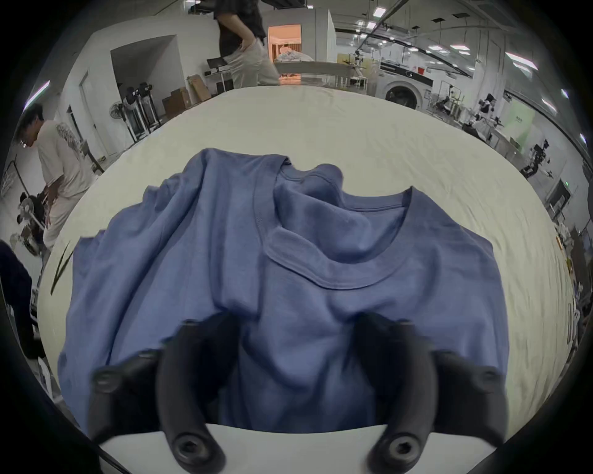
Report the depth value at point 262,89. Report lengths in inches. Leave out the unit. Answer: 21.9
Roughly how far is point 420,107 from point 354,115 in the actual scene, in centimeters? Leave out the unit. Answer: 177.2
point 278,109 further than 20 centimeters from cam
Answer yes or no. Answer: Yes.
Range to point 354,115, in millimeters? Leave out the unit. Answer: 318
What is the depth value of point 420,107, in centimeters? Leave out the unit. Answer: 116.6
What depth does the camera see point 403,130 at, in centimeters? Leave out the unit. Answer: 29.4
